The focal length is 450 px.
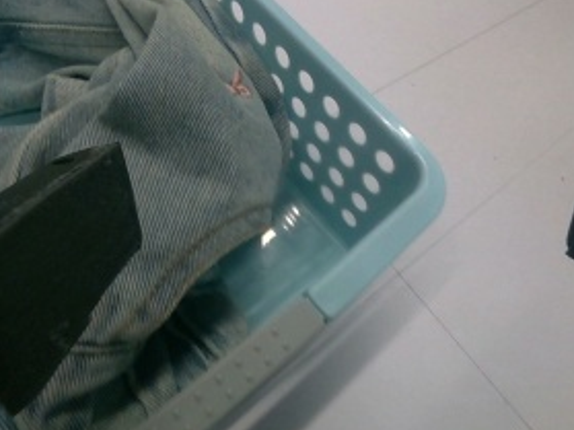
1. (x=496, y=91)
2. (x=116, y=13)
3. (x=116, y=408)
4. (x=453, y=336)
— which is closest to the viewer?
(x=116, y=408)

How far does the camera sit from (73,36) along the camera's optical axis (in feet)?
0.673

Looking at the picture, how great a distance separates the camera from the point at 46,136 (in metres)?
0.139

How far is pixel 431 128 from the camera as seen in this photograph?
0.856 feet

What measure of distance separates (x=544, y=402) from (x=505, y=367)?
0.023 metres

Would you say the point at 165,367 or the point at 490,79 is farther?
the point at 490,79

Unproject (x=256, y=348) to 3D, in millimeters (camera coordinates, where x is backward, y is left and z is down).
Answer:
(-115, 8, 34)

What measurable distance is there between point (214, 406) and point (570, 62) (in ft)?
1.089

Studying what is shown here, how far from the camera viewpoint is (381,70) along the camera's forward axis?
276 millimetres

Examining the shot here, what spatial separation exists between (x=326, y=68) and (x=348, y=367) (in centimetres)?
12.7

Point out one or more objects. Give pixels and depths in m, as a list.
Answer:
- jeans [182, 110]: 0.137 m

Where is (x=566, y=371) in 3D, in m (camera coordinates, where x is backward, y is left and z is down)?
(-0.206, -0.135, 0.075)

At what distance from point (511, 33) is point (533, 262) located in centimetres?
17.7

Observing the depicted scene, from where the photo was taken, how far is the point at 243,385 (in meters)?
0.112

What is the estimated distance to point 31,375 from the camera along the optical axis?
6.6 cm

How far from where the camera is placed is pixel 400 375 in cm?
19.8

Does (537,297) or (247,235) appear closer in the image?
(247,235)

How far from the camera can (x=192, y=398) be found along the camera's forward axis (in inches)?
4.28
